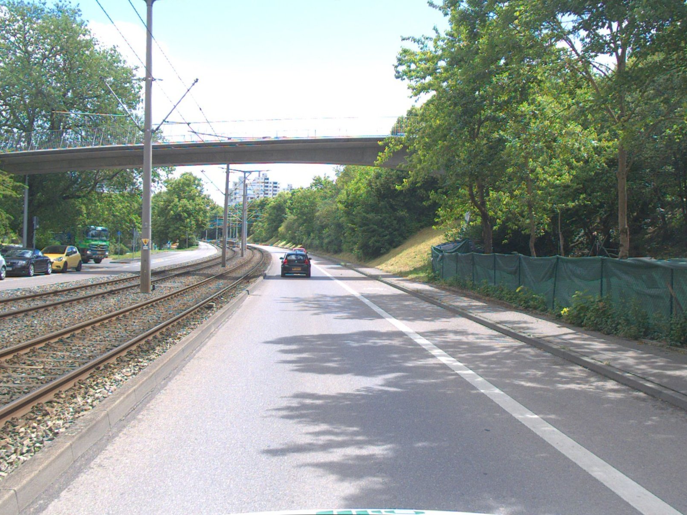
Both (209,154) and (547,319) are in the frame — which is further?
(209,154)

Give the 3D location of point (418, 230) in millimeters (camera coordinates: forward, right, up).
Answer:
(58823, 6340, 2180)

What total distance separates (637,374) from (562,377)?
906 millimetres

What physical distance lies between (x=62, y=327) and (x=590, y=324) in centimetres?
1068

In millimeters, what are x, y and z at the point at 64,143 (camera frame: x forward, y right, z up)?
(47982, -19446, 7554)

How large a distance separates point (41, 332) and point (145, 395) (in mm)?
7200

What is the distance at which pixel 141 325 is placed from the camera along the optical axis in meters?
15.7

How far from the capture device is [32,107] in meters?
46.5

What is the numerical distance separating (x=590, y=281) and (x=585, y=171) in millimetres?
13910

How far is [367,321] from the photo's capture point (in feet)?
53.6

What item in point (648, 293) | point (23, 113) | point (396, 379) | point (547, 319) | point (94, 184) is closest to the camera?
point (396, 379)

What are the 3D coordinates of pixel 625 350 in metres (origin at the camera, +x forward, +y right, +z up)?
(10.82, 4.38, -1.38)

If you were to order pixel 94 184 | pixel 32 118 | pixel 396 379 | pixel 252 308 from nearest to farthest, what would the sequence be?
pixel 396 379 < pixel 252 308 < pixel 32 118 < pixel 94 184

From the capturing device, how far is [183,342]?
11.3 metres

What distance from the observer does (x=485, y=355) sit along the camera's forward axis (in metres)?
11.0

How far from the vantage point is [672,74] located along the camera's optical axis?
9743 millimetres

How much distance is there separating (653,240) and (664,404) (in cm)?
2576

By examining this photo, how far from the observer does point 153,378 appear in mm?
7866

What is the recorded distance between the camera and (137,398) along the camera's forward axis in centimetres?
693

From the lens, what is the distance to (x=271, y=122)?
40390mm

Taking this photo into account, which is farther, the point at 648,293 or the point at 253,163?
the point at 253,163

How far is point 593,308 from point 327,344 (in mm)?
5575

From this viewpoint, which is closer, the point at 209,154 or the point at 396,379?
the point at 396,379
